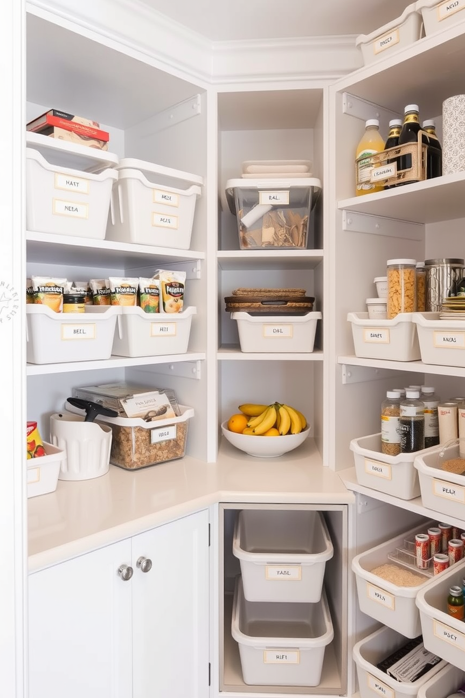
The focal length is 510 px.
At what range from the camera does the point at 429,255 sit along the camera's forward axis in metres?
2.03

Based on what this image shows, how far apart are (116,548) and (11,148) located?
40.4 inches

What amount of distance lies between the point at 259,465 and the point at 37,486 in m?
0.78

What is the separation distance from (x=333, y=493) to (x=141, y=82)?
156 centimetres

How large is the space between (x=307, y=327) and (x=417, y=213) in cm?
57

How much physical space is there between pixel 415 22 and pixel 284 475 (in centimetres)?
149

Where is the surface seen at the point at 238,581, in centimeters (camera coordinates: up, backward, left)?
(-95, -209, -2)

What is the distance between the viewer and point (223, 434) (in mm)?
2164

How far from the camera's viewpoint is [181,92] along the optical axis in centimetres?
188

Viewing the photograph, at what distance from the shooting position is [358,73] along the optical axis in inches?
64.9

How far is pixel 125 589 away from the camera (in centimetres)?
142

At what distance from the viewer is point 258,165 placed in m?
1.87

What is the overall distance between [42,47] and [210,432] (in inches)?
55.3

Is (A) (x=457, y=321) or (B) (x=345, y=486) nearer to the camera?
(A) (x=457, y=321)

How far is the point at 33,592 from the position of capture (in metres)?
1.23

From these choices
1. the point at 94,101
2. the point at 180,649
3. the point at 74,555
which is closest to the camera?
the point at 74,555

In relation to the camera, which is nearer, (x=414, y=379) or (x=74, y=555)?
(x=74, y=555)

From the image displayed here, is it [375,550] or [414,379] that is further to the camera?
[414,379]

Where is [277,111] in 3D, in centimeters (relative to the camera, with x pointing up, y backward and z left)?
(96, -204, -18)

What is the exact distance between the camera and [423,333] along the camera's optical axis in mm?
1442

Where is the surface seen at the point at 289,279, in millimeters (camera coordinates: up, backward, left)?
(317, -2319, -261)

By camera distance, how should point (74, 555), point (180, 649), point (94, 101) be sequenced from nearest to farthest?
point (74, 555)
point (180, 649)
point (94, 101)

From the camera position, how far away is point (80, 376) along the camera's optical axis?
6.93 ft
